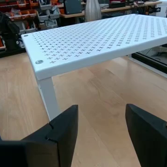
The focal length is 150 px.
* **the riser at pixel (118, 34) lateral side vs the fingertips:** Right
* **the riser at pixel (118, 34) axial distance ahead of gripper:** 176mm
* **hand-cam up/down offset from the tool axis to the riser at pixel (118, 34):** 45mm up
